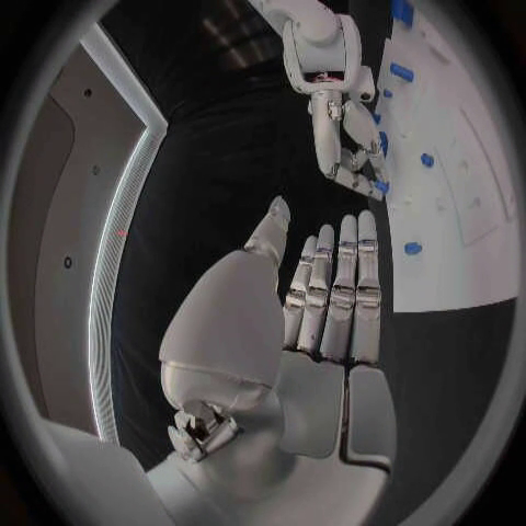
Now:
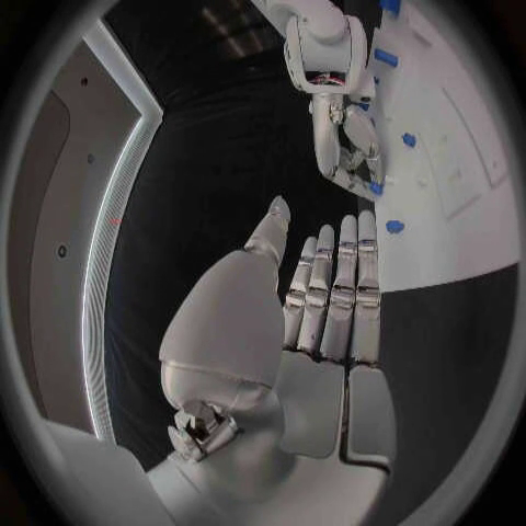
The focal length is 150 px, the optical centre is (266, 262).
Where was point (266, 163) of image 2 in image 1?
[272, 174]
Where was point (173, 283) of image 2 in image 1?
[180, 296]
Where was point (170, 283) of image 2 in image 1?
[176, 296]
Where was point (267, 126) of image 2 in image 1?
[272, 136]
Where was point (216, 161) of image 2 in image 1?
[221, 172]
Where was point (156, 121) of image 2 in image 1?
[161, 132]
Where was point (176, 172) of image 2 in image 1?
[182, 184]
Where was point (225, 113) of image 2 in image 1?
[229, 123]
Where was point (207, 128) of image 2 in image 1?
[211, 139]
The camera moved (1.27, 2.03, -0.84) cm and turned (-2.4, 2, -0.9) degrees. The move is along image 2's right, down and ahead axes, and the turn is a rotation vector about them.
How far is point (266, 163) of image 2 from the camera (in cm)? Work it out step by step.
In image 1: (272, 174)
Lens distortion: too large to triangulate
Depth by eye ≈ 85.7 cm
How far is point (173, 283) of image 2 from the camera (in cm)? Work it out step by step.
In image 1: (180, 296)
Lens distortion: too large to triangulate
Depth by eye ≈ 81.7 cm
